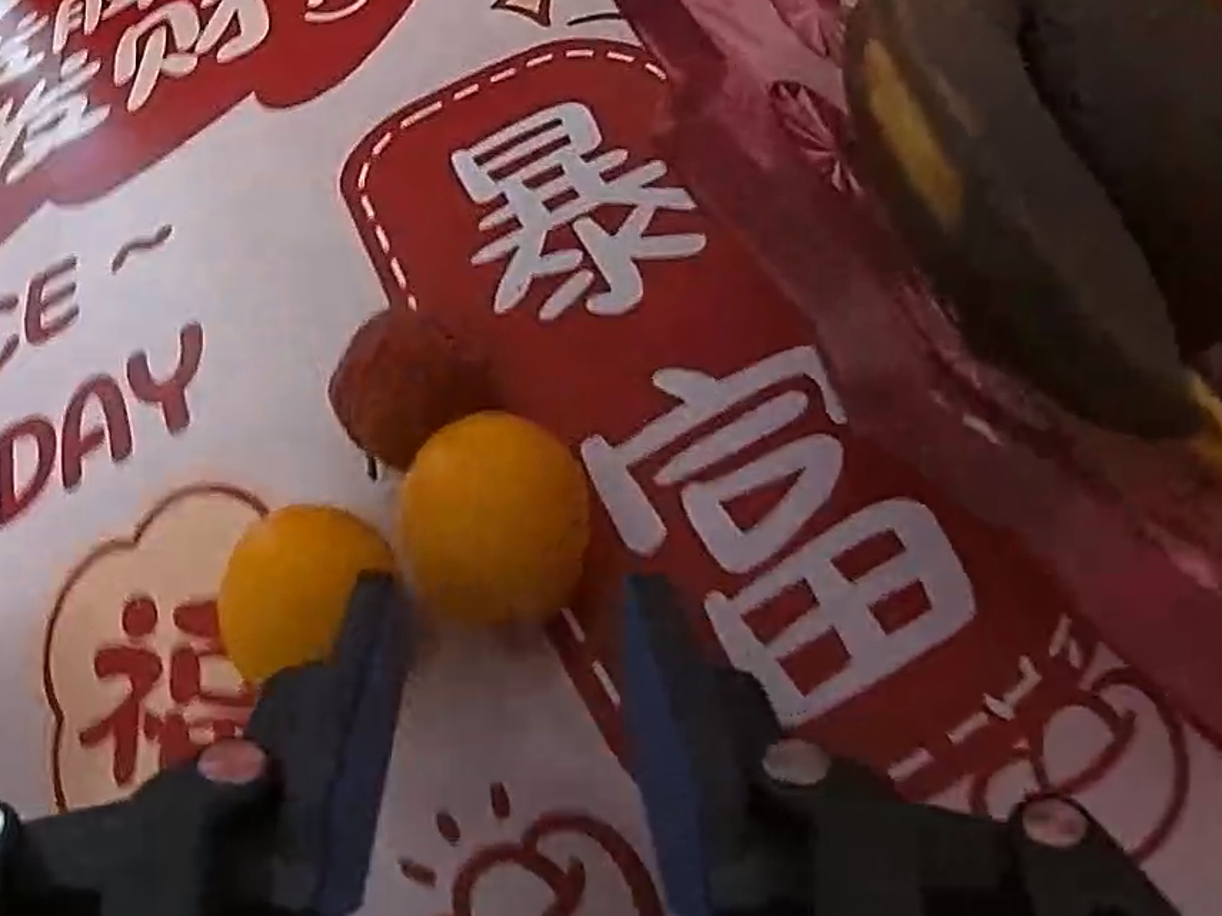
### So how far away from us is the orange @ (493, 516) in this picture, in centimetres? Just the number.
13.2

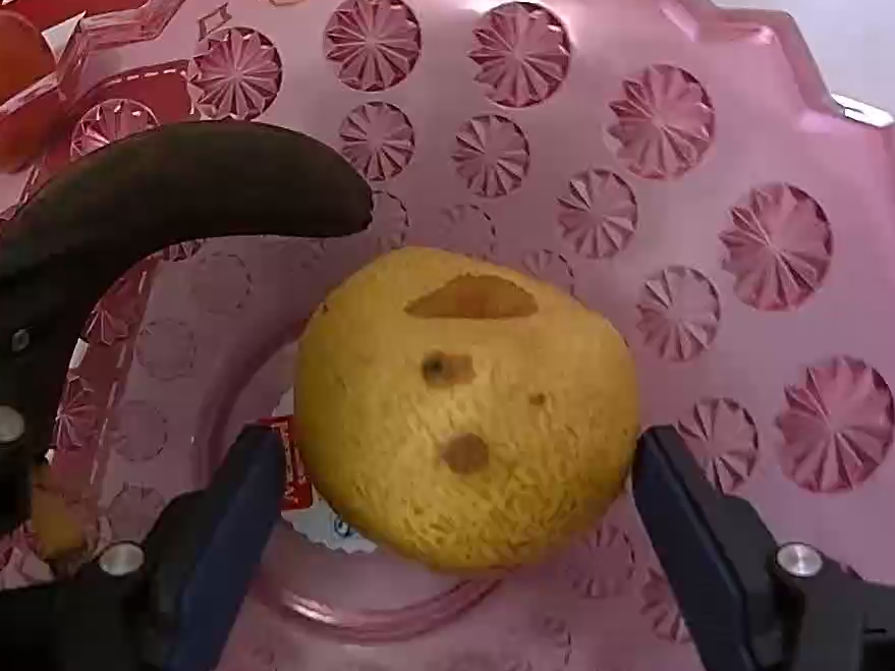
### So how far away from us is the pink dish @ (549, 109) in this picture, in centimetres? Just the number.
16.4

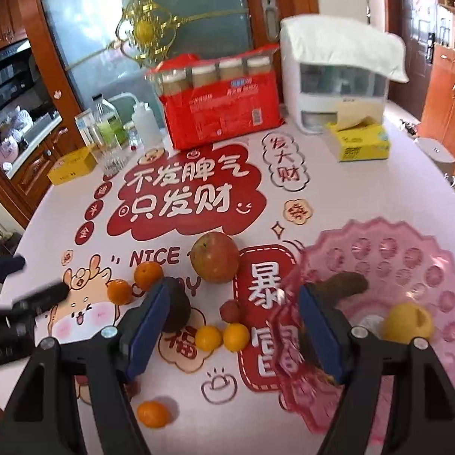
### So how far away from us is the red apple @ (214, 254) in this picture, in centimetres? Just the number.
28.9

